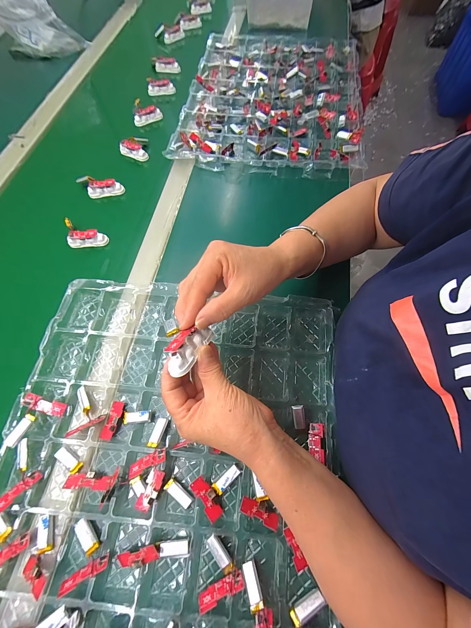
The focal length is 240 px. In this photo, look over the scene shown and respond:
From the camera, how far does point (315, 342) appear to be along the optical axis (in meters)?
0.326

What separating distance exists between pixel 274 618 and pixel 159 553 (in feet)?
0.403

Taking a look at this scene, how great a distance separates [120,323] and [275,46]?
2.609 feet

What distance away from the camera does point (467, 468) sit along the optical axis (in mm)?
145

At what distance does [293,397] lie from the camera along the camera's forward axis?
29.6cm

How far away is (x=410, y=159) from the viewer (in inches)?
11.76

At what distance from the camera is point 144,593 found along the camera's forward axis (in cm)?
22.1

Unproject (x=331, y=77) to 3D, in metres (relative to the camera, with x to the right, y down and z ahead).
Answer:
(0.228, -0.547, 0.612)

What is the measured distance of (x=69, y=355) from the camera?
0.329 metres

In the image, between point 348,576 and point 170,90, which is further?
point 170,90

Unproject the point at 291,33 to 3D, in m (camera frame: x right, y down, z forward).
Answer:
(0.154, -0.741, 0.713)

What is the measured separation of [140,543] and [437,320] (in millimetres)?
361

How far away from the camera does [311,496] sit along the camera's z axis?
0.192 m

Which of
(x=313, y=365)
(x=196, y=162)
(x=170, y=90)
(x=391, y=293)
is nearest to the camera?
(x=391, y=293)

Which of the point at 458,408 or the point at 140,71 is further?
the point at 140,71

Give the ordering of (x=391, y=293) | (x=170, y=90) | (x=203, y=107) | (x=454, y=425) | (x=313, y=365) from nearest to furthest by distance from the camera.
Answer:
(x=454, y=425) → (x=391, y=293) → (x=313, y=365) → (x=203, y=107) → (x=170, y=90)

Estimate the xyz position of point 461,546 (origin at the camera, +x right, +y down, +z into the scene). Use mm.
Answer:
(141, 147, 133)

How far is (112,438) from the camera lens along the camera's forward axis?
285 millimetres

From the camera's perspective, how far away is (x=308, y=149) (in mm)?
501

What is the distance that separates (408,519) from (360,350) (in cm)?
14.2

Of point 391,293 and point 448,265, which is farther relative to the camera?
point 391,293

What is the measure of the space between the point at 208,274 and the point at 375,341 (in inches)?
6.90

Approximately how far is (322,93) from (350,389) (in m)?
0.659
